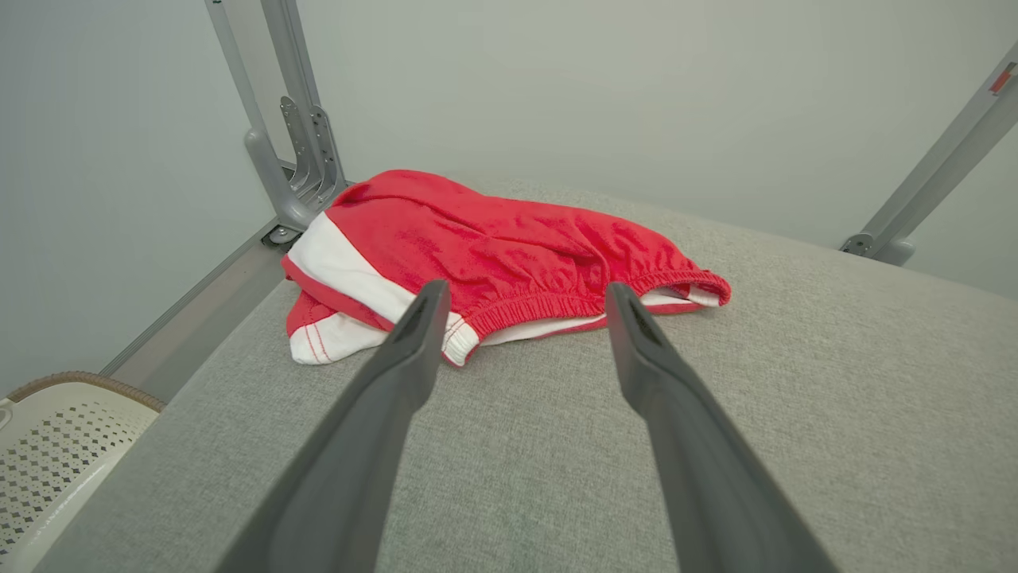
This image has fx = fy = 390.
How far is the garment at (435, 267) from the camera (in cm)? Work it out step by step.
True size: about 28.6 cm
Opposite edges: (283, 265), (710, 272)
Apparent size = sqrt((710 - 283)^2 + (272 - 265)^2) = 427 px
Distance = focal length * true size / apparent size = 390 * 28.6 / 427 = 26.1 cm
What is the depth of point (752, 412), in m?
0.22
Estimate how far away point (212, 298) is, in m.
0.67
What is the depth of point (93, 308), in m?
0.47
